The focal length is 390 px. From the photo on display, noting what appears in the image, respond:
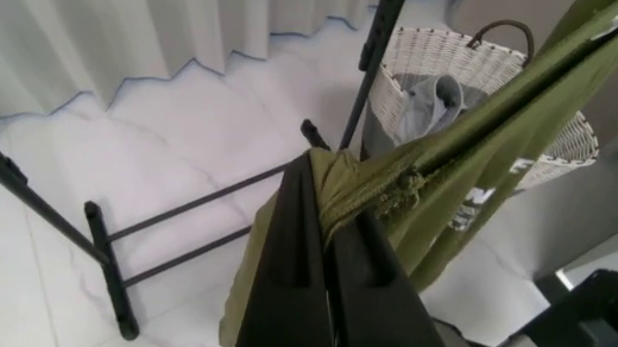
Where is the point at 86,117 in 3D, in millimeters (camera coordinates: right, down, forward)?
(-757, -193, 1255)

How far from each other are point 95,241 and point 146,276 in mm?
171

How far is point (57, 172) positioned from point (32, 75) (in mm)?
301

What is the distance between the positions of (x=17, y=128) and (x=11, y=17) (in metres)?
0.396

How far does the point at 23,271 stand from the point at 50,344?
0.219 m

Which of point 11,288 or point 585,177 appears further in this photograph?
point 585,177

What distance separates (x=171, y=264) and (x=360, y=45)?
1135 millimetres

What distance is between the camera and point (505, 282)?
1153mm

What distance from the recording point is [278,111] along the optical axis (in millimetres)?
1378

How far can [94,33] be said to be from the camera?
110.9cm

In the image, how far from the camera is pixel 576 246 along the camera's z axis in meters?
1.246

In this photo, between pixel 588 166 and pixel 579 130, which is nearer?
pixel 579 130

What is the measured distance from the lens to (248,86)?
1421mm

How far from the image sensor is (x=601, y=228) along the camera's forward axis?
4.239 feet

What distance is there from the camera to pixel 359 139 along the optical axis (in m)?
1.295

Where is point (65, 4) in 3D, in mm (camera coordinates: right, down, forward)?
(-649, -454, 981)

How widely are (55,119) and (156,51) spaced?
1.348ft

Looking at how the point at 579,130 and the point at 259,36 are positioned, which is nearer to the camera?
the point at 579,130

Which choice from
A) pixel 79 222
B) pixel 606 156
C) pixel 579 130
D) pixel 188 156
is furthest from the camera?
pixel 606 156

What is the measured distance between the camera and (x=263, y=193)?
3.902ft

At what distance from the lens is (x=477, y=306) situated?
43.59 inches

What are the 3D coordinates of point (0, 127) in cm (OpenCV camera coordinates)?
(-100.9, -15.1, 118.2)

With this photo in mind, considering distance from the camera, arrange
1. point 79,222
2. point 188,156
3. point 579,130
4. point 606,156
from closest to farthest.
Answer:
point 579,130
point 79,222
point 188,156
point 606,156
